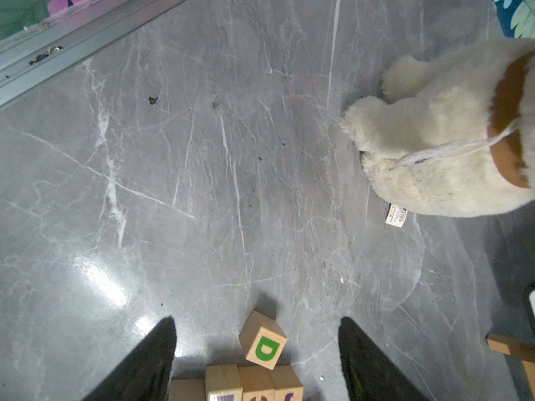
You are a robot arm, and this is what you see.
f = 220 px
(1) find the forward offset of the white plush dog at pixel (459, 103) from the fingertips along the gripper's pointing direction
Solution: 102 mm
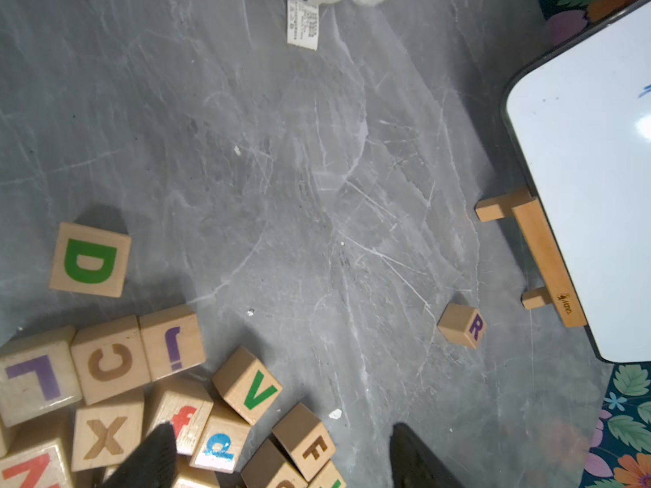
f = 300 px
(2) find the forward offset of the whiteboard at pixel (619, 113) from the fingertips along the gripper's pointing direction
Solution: 200 mm
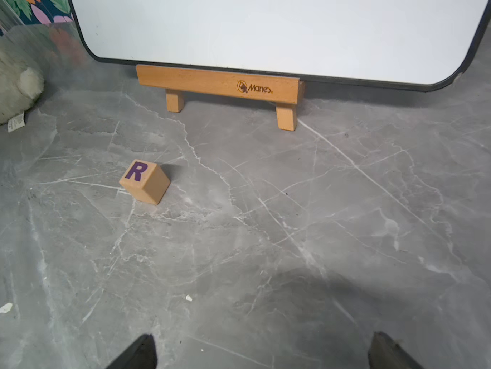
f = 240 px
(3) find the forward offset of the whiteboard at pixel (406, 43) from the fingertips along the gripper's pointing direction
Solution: 164 mm
